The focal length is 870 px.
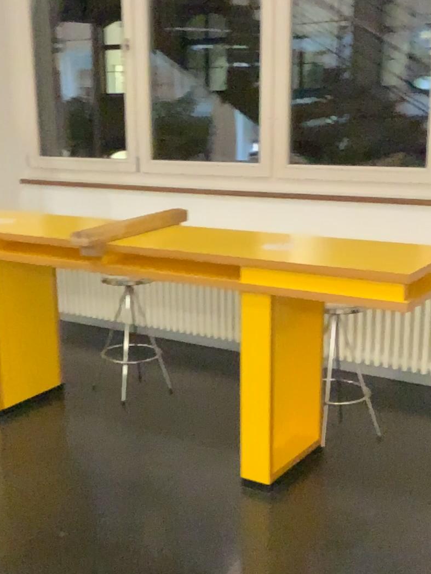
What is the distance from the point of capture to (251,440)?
326 cm

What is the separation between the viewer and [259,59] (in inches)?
182

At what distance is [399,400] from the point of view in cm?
410

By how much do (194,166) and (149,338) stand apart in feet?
3.28

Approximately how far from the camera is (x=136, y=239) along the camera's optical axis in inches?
136

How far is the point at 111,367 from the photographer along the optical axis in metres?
4.62

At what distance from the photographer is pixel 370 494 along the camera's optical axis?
10.6ft

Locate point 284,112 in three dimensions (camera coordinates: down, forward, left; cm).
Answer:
(-92, 469, -36)

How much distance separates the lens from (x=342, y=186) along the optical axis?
14.7ft

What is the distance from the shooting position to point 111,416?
13.1ft

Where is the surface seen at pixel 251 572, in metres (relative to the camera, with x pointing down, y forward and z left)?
(0.89, 2.72, -0.11)

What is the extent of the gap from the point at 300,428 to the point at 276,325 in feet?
1.54

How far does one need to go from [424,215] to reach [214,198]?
113cm

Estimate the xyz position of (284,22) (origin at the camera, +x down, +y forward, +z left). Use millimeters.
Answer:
(-1359, 4593, -350)

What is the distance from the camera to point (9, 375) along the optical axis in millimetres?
4054
